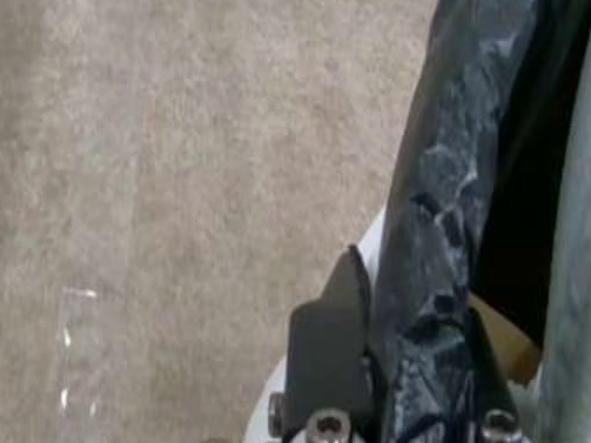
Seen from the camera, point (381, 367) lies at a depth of 0.102 m.
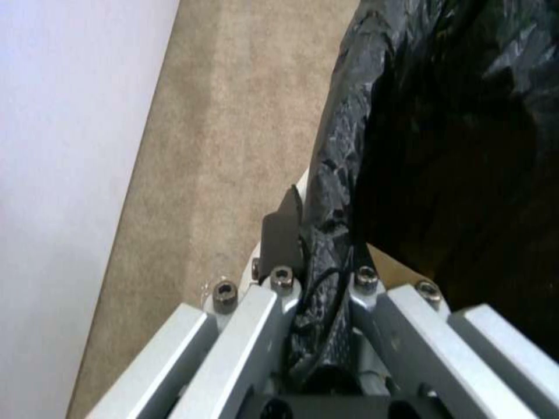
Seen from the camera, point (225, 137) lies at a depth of 0.693 m.
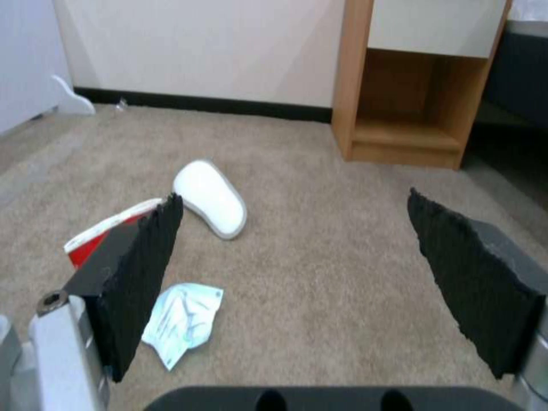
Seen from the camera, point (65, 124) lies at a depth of 1.020 m.
